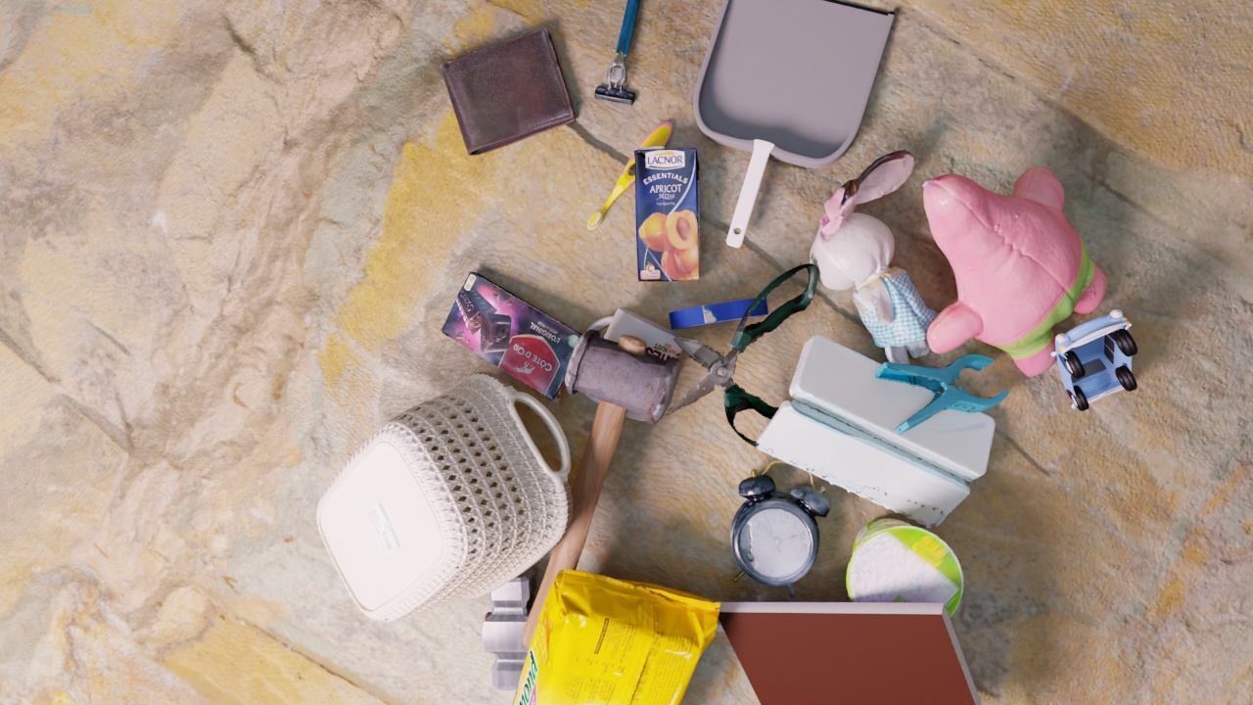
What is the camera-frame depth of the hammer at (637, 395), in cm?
84.8
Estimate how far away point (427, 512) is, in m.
0.765
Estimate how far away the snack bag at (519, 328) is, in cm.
92.2
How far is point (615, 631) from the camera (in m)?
0.884
